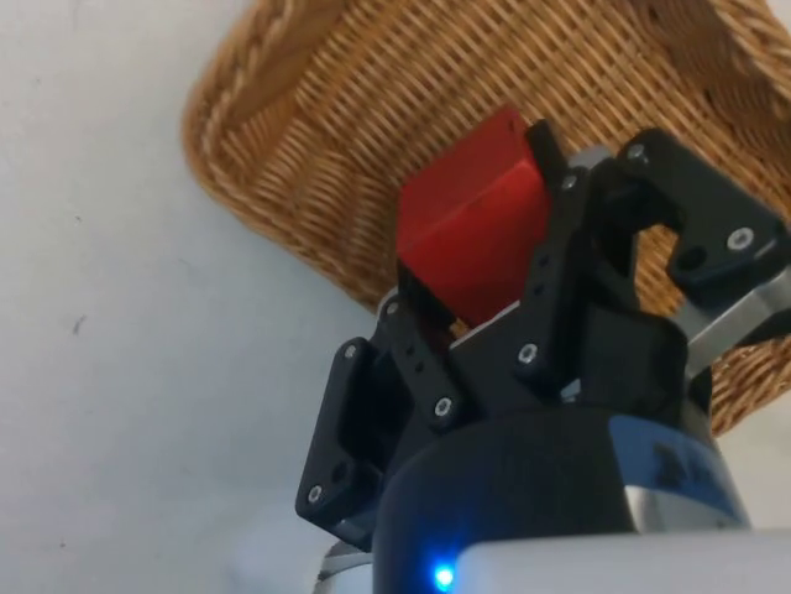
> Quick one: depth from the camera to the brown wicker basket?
13.4 inches.
